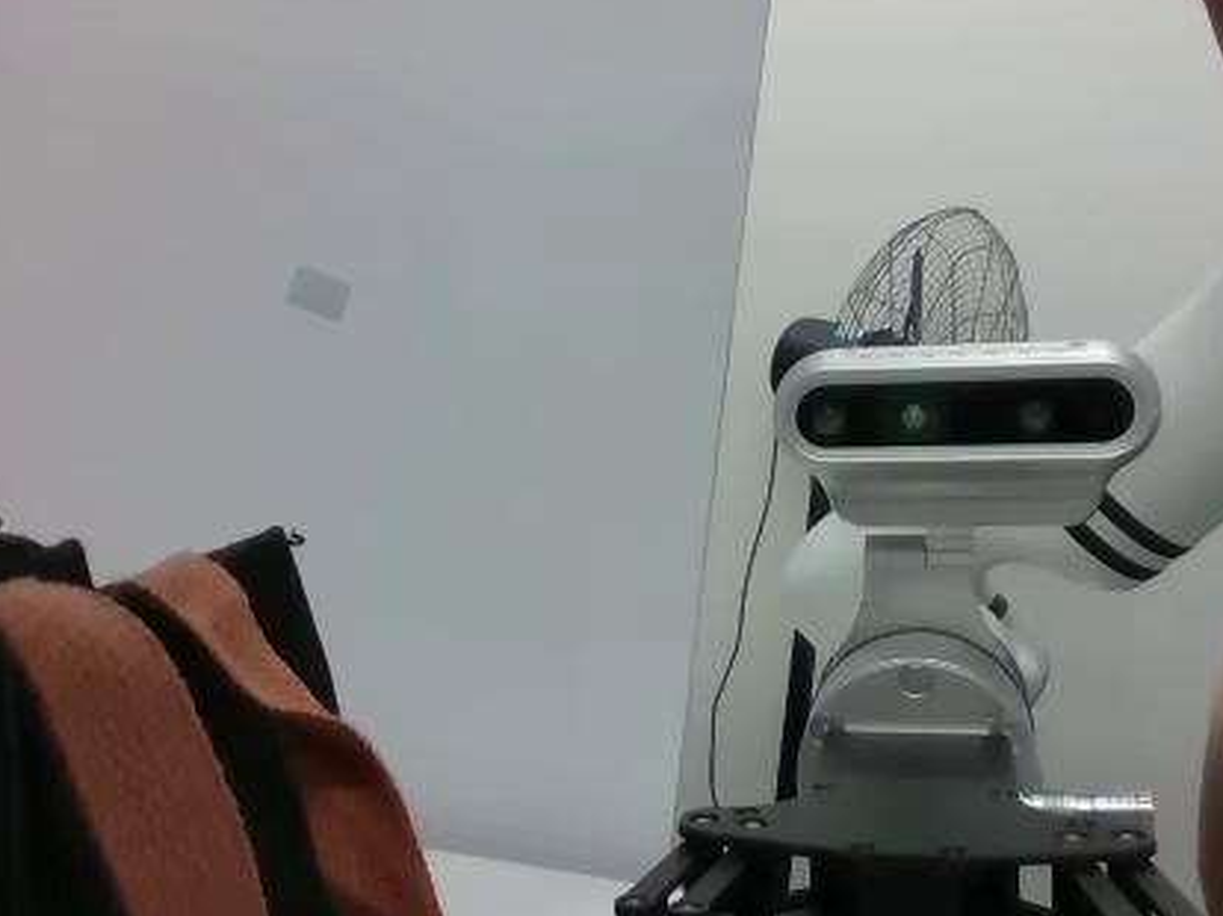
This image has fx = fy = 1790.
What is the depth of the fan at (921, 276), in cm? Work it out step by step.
Real size ≈ 23.6 cm
Edges: (856, 278), (1016, 274)
Size in the image = √((1016 − 856)² + (278 − 274)²) = 160 px
Depth = focal length × real size ÷ size in the image = 1790 × 23.6 ÷ 160 = 264.0 cm
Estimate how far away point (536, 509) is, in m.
0.888
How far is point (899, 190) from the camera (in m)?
2.714
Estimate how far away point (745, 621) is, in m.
2.885
